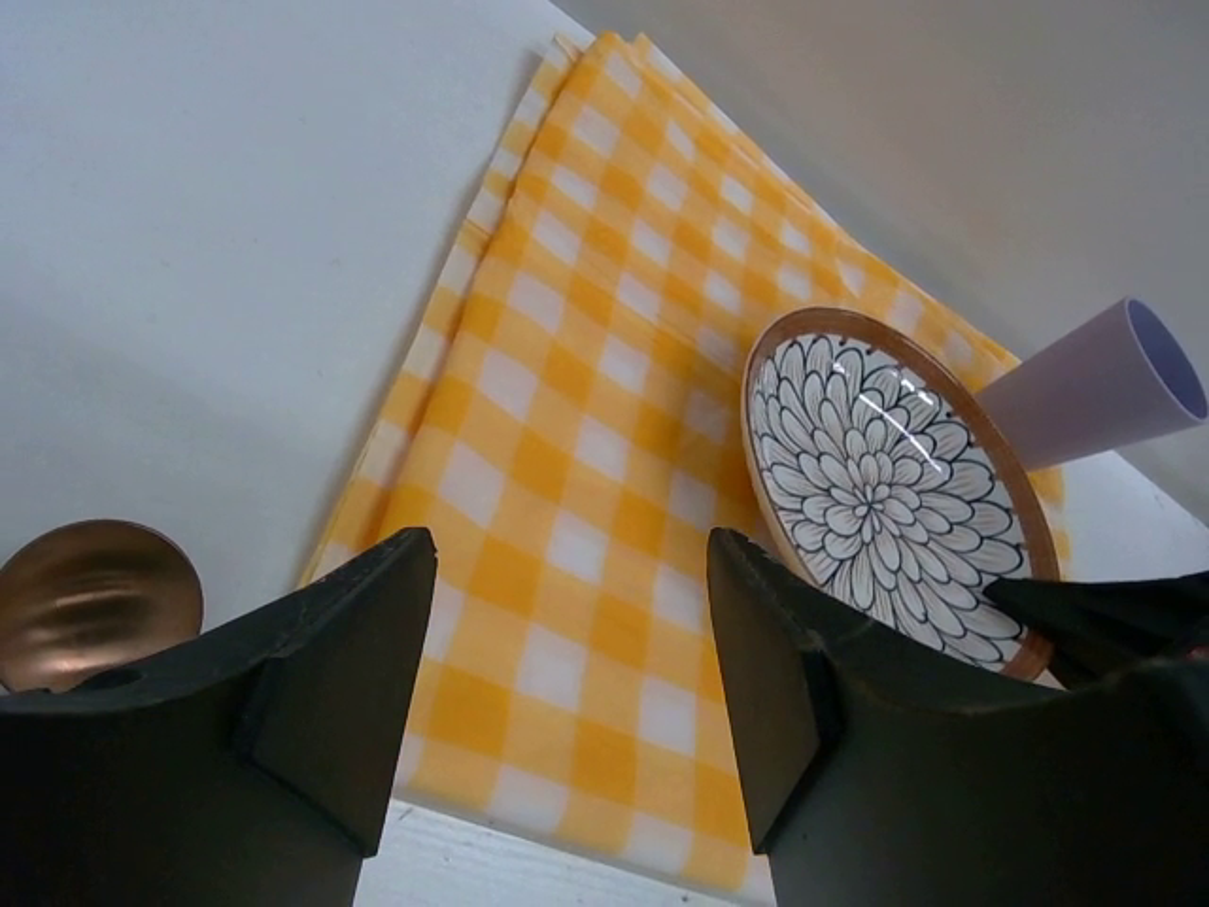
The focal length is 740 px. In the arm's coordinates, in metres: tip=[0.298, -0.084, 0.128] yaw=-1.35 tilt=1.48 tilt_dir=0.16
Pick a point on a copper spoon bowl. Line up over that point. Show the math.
Copper spoon bowl: pixel (99, 594)
Where the gripper would land: (391, 685)
Offset right in the image ≈ -0.083 m
Offset up in the image ≈ 0.007 m
Image right, in the arm's axes = (cos(yaw), sin(yaw)) = (cos(-1.35), sin(-1.35)) = (0.219, -0.976)
Image up, in the arm's axes = (-sin(yaw), cos(yaw)) = (0.976, 0.219)
Move = offset right × image right + offset up × image up = -0.083 × (0.219, -0.976) + 0.007 × (0.976, 0.219) = (-0.011, 0.083) m
New position = tip + move = (0.298, -0.084) + (-0.011, 0.083) = (0.287, -0.001) m
Length of the move = √((-0.011)² + 0.083²) = 0.084 m
Lined up before moving (within 0.02 m)? 0.084 ≥ 0.02, so no
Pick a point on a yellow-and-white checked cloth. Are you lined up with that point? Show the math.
Yellow-and-white checked cloth: pixel (556, 429)
Where the gripper would land: (391, 685)
Offset right in the image ≈ 0.050 m
Offset up in the image ≈ 0.112 m
Image right, in the arm's axes = (cos(yaw), sin(yaw)) = (cos(-1.35), sin(-1.35)) = (0.219, -0.976)
Image up, in the arm's axes = (-sin(yaw), cos(yaw)) = (0.976, 0.219)
Move = offset right × image right + offset up × image up = 0.050 × (0.219, -0.976) + 0.112 × (0.976, 0.219) = (0.120, -0.024) m
New position = tip + move = (0.298, -0.084) + (0.120, -0.024) = (0.418, -0.108) m
Length of the move = √(0.120² + (-0.024)²) = 0.122 m
Lined up (within 0.02 m)? 0.122 ≥ 0.02, so no
